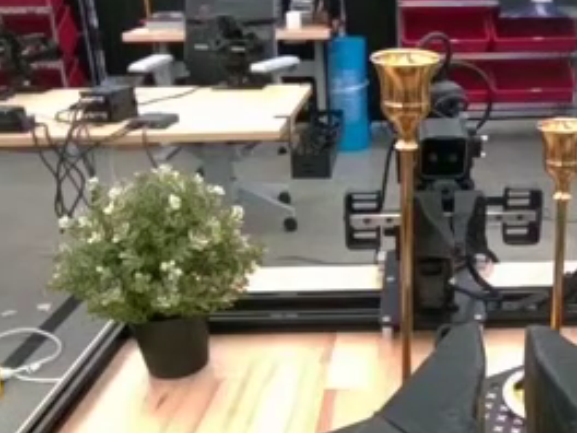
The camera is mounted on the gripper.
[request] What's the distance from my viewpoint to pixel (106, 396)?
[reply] 0.78 metres
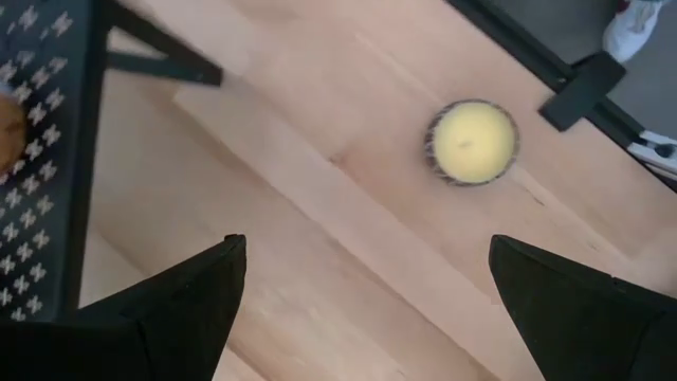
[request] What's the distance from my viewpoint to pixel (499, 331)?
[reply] 0.28 metres
